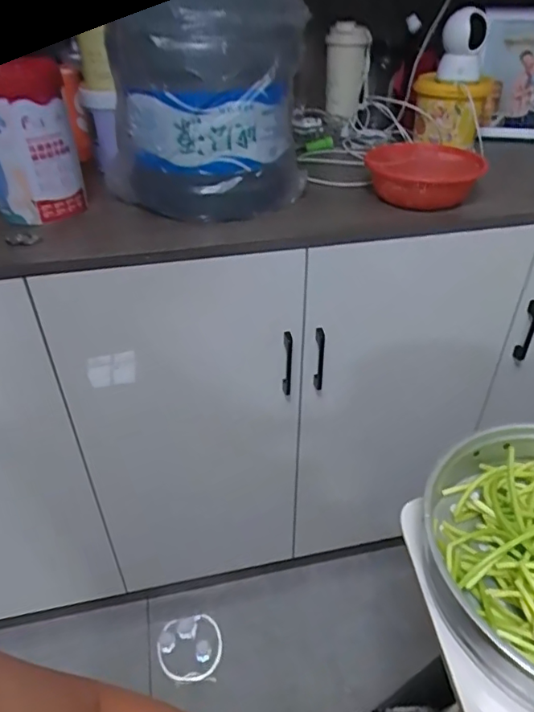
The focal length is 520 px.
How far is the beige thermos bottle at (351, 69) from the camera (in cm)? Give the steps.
Edge pixels: (348, 20), (348, 119)
Real size ≈ 20.9 cm
Apparent size = 119 - 20 = 99 px
Distance = focal length × real size / apparent size = 520 × 20.9 / 99 = 109.8 cm
